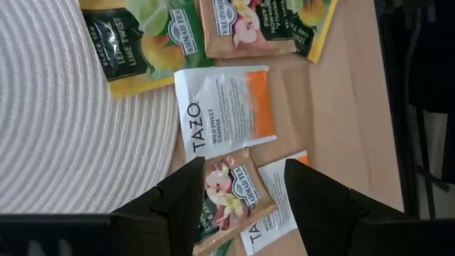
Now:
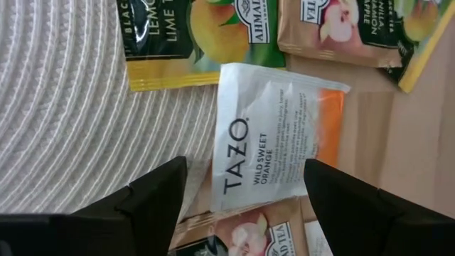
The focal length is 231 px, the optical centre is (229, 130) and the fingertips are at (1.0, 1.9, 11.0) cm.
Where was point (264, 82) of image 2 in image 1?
[203, 77]
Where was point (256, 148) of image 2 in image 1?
[208, 119]
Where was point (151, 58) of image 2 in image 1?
[122, 77]
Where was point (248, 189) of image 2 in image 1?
[210, 147]
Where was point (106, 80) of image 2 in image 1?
[98, 96]
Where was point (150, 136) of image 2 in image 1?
[132, 126]
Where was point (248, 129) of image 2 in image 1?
[200, 108]
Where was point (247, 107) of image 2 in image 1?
[195, 95]
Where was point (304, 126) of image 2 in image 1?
[239, 99]
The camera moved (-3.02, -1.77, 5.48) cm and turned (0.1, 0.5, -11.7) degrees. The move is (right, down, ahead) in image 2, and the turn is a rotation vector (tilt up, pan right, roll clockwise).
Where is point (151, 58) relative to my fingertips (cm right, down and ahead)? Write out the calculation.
Match in image 1: (122, 77)
Lens distortion: small
With the camera's turn undone = (122, 77) rotated by (-0.1, -0.5, 11.7) degrees = (133, 56)
Disparity in x = 133 − 151 = -18 px
Pixels from centre = 133 − 229 = -96 px
Depth = (focal length × move right − pixels from centre × move ahead) ÷ disparity = (231 × (-3.02) − (-96) × 5.48) ÷ (-18) = (-697.62 − (-526.08)) ÷ (-18) = -171.54 ÷ (-18) = 9.5 cm
Right of the camera = (x − centre x) × depth ÷ focal length = (151 − 229) × 9.5 ÷ 231 = -3.2 cm
Down from the camera = (y − centre y) × depth ÷ focal length = (58 − 130) × 9.5 ÷ 231 = -3.0 cm
From the fingertips = (right, down, depth) − fingertips = (-3.2, -3.0, 9.5) − (1.0, 1.9, 11.0) = (-4.2, -4.9, -1.5) cm
Is that point where the fingertips would close? no
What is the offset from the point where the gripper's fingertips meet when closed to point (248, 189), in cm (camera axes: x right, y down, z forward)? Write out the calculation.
Match in image 1: (210, 147)
Lens distortion: small
With the camera's turn undone = (210, 147) rotated by (-0.1, -0.5, 11.7) degrees = (205, 143)
Disparity in y = 143 − 189 = -46 px
Pixels from centre = 143 − 130 = 13 px
Depth = (focal length × move down − pixels from centre × move ahead) ÷ disparity = (231 × (-1.77) − 13 × 5.48) ÷ (-46) = (-408.87 − 71.24) ÷ (-46) = -480.11 ÷ (-46) = 10.4 cm
Right of the camera = (x − centre x) × depth ÷ focal length = (248 − 229) × 10.4 ÷ 231 = 0.9 cm
Down from the camera = (y − centre y) × depth ÷ focal length = (189 − 130) × 10.4 ÷ 231 = 2.7 cm
From the fingertips = (right, down, depth) − fingertips = (0.9, 2.7, 10.4) − (1.0, 1.9, 11.0) = (-0.1, 0.8, -0.6) cm
Is that point where the fingertips would close? yes
